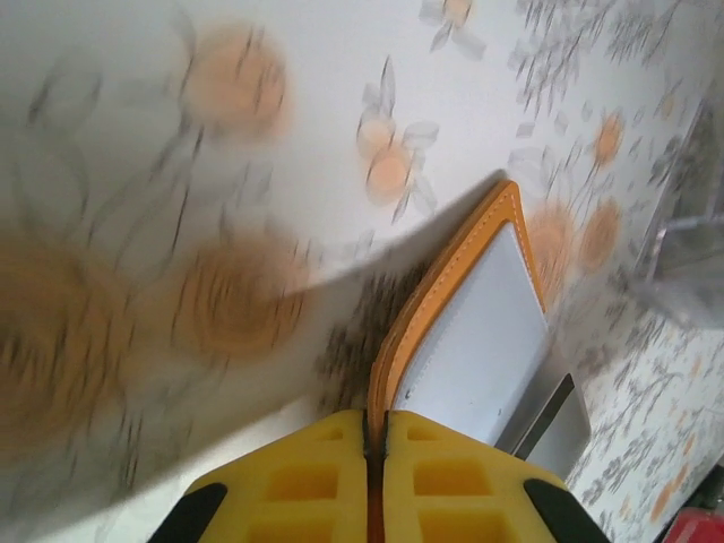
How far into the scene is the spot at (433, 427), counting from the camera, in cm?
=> 8.1 cm
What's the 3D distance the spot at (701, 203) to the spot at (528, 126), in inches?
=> 4.9 in
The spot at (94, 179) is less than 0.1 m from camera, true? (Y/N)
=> Y
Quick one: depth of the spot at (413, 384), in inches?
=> 4.5 in
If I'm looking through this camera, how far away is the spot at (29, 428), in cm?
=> 7.1 cm
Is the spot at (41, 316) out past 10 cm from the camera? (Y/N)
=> N
